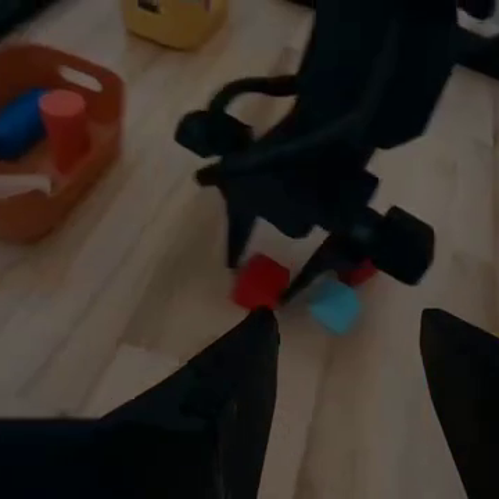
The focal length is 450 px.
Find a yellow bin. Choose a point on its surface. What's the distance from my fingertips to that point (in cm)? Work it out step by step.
Where the fingertips would meet: pixel (356, 333), depth ~ 11.0 cm
Yellow bin: pixel (178, 22), depth ~ 47.0 cm
Forward = object depth - fingertip depth = 47.0 - 11.0 = 36.0 cm
Right of the fingertips ~ -15.5 cm
Down from the fingertips ~ -26.4 cm
Straight-line distance = sqrt(forward**2 + right**2 + down**2) = sqrt(36.0**2 + (-15.5)**2 + (-26.4)**2) = 47.3 cm
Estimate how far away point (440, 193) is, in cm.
46.4
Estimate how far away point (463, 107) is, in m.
0.57
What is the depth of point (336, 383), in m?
0.32
